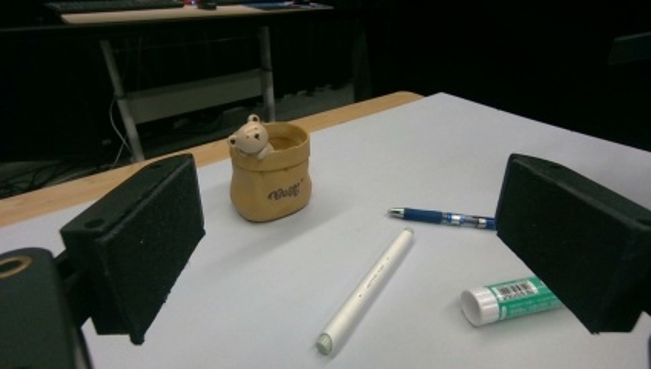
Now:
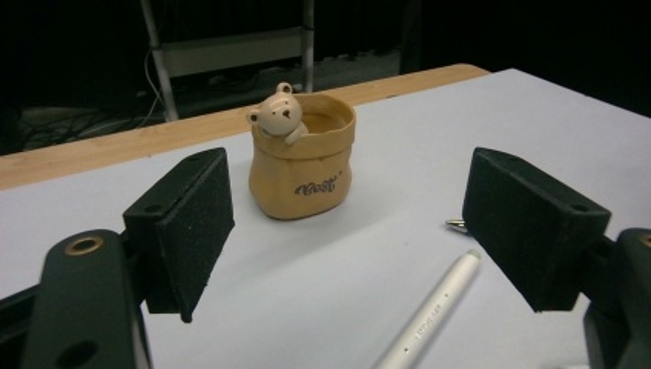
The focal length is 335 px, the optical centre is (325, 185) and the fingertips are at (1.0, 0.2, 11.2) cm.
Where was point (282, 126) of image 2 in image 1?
[254, 146]
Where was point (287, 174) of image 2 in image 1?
[261, 183]
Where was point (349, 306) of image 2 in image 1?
[316, 276]
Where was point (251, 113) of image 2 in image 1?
[230, 137]
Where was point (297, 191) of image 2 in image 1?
[269, 196]
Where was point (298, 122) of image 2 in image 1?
[266, 142]
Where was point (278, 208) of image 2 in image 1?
[255, 212]
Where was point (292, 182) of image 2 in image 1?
[265, 189]
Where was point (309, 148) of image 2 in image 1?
[276, 161]
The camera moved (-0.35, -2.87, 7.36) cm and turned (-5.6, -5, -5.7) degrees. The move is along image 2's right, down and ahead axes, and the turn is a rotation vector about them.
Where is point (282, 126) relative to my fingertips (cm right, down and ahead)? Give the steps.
Match in image 1: (254, 146)
Lens distortion: small
Without the rotation = (254, 146) rotated by (5.6, 5, 5.7) degrees = (289, 108)
Disparity in y = 108 - 126 = -18 px
Pixels from centre = 108 - 185 = -77 px
Depth = (focal length * move down - pixels from centre * move ahead) / disparity = (335 * (-2.87) - (-77) * 7.36) / (-18) = (-961.45 - (-566.72)) / (-18) = -394.73 / (-18) = 21.9 cm
Right of the camera = (x - centre x) * depth / focal length = (282 - 325) * 21.9 / 335 = -2.8 cm
Down from the camera = (y - centre y) * depth / focal length = (126 - 185) * 21.9 / 335 = -3.9 cm
Offset = (right, down, depth) - fingertips = (-2.8, -3.9, 21.9) - (1.0, 0.2, 11.2) = (-3.8, -4.1, 10.7) cm
Would the fingertips close on that exact spot? no
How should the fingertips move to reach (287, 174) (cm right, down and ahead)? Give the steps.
Match in image 1: (261, 183)
Lens distortion: small
Without the rotation = (261, 183) rotated by (5.6, 5, 5.7) degrees = (293, 146)
Disparity in y = 146 - 174 = -28 px
Pixels from centre = 146 - 185 = -39 px
Depth = (focal length * move down - pixels from centre * move ahead) / disparity = (335 * (-2.87) - (-39) * 7.36) / (-28) = (-961.45 - (-287.04)) / (-28) = -674.41 / (-28) = 24.1 cm
Right of the camera = (x - centre x) * depth / focal length = (287 - 325) * 24.1 / 335 = -2.7 cm
Down from the camera = (y - centre y) * depth / focal length = (174 - 185) * 24.1 / 335 = -0.8 cm
Offset = (right, down, depth) - fingertips = (-2.7, -0.8, 24.1) - (1.0, 0.2, 11.2) = (-3.7, -1.0, 12.9) cm
Would the fingertips close on that exact spot? no
